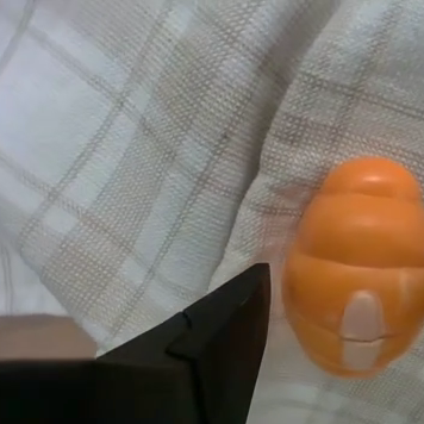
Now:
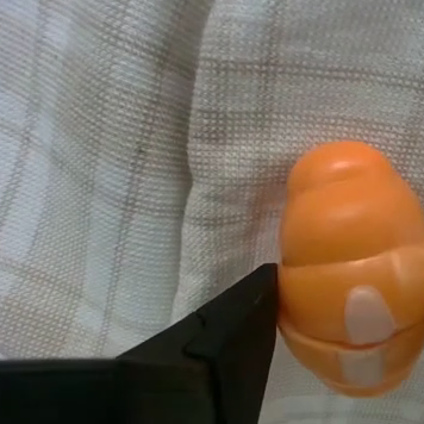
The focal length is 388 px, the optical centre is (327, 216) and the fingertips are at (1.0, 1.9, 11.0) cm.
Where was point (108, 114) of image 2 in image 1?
[208, 100]
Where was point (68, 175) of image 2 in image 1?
[152, 142]
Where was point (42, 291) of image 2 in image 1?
[97, 238]
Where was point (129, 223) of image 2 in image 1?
[196, 196]
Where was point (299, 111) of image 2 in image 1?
[368, 135]
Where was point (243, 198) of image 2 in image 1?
[299, 195]
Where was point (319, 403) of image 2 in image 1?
[312, 395]
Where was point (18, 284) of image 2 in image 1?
[78, 227]
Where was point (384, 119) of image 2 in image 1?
out of view
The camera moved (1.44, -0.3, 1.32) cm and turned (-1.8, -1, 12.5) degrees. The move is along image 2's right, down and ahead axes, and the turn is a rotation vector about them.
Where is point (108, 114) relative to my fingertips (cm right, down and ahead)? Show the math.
In image 1: (208, 100)
Lens distortion: small
Without the rotation = (208, 100) rotated by (1.8, 1, -12.5) degrees = (191, 115)
Parallax in x = 191 - 108 = 83 px
Pixels from centre = 191 - 327 = -136 px
Depth = (focal length * move right - pixels from centre * move ahead) / parallax = (388 * 1.44 - (-136) * 1.32) / 83 = (558.72 - (-179.52)) / 83 = 738.24 / 83 = 8.9 cm
Right of the camera = (x - centre x) * depth / focal length = (108 - 327) * 8.9 / 388 = -5.0 cm
Down from the camera = (y - centre y) * depth / focal length = (114 - 216) * 8.9 / 388 = -2.3 cm
Offset = (right, down, depth) - fingertips = (-5.0, -2.3, 8.9) - (1.0, 1.9, 11.0) = (-6.0, -4.2, -2.1) cm
Is that point where the fingertips would close? no
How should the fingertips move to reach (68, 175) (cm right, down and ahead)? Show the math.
In image 1: (152, 142)
Lens distortion: small
Without the rotation = (152, 142) rotated by (1.8, 1, -12.5) degrees = (146, 169)
Parallax in x = 146 - 68 = 78 px
Pixels from centre = 146 - 327 = -181 px
Depth = (focal length * move right - pixels from centre * move ahead) / parallax = (388 * 1.44 - (-181) * 1.32) / 78 = (558.72 - (-238.92)) / 78 = 797.64 / 78 = 10.2 cm
Right of the camera = (x - centre x) * depth / focal length = (68 - 327) * 10.2 / 388 = -6.8 cm
Down from the camera = (y - centre y) * depth / focal length = (175 - 216) * 10.2 / 388 = -1.1 cm
Offset = (right, down, depth) - fingertips = (-6.8, -1.1, 10.2) - (1.0, 1.9, 11.0) = (-7.8, -3.0, -0.8) cm
Is that point where the fingertips would close? no
